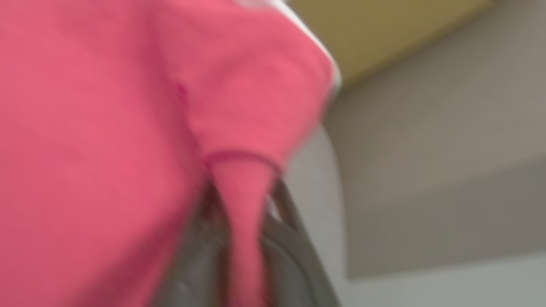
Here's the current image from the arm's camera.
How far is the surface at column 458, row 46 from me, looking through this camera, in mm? 457 millimetres.
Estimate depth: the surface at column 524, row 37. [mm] 407 millimetres.
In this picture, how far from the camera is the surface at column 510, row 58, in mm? 408 millimetres.
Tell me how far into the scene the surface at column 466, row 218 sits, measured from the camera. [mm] 431 millimetres.
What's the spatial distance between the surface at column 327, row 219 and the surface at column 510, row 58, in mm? 254 millimetres.
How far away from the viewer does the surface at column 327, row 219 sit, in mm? 399 millimetres.
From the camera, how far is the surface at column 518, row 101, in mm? 384 millimetres.
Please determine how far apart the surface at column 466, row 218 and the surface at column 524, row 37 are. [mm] 199 millimetres.
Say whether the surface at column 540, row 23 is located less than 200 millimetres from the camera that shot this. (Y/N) N.
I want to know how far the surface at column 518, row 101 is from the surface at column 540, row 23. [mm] 91 millimetres.
